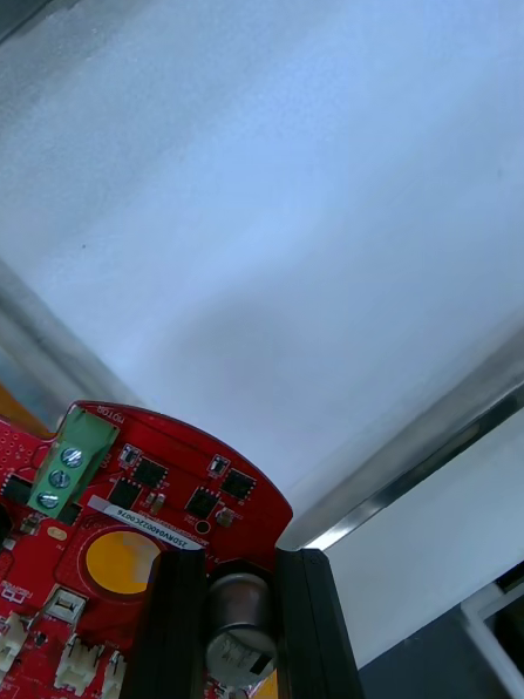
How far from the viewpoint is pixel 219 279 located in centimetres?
20.8

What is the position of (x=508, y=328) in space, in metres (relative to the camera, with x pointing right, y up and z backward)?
(0.127, 0.011, -0.242)

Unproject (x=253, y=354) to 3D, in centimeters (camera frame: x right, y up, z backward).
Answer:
(-0.4, -0.3, -22.0)

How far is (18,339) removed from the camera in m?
0.190

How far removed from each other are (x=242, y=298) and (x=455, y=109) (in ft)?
0.412

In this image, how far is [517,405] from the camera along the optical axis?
22.5cm

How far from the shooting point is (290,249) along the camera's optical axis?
0.209 meters

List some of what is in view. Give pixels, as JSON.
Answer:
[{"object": "round red circuit board", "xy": [127, 535]}]

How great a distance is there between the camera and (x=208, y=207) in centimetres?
19.8

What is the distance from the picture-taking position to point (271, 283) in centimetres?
21.2

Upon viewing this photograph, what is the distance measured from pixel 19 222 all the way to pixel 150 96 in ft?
0.244

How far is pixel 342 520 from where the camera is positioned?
227 mm

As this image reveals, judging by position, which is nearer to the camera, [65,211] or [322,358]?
[65,211]

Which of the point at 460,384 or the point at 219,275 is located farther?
the point at 460,384

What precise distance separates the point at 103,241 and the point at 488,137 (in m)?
0.178

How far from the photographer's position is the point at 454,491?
0.901ft

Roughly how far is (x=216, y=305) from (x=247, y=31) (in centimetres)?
11.2

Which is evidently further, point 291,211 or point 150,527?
point 291,211
